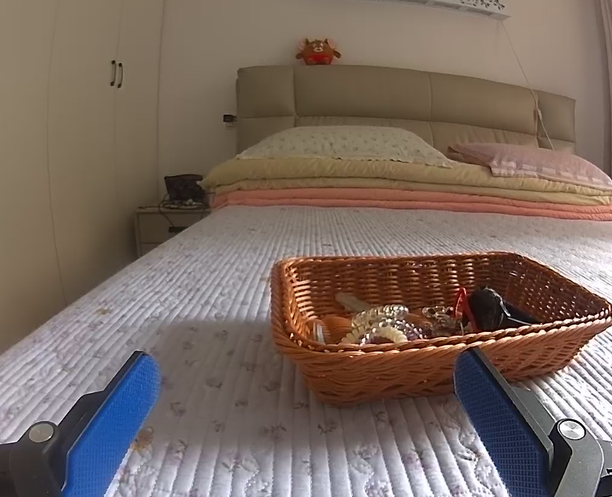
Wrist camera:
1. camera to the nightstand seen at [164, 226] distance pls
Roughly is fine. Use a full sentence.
The camera is separated from the nightstand seen at [164, 226] by 1662 mm.
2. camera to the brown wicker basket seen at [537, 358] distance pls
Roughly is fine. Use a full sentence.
The camera is separated from the brown wicker basket seen at [537, 358] by 235 mm.
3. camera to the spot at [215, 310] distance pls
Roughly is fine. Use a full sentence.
The camera is separated from the spot at [215, 310] by 394 mm.
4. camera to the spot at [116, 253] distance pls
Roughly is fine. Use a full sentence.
The camera is separated from the spot at [116, 253] by 1564 mm.
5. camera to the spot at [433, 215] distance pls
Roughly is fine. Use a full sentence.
The camera is separated from the spot at [433, 215] by 1049 mm.
